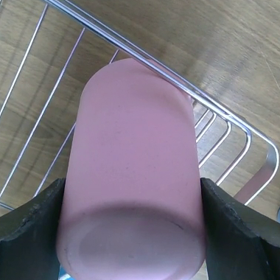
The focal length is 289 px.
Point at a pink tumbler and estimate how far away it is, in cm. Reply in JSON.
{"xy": [133, 171], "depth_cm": 11.0}
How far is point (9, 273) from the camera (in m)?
0.074
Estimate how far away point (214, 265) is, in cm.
11.5
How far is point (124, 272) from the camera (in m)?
0.115
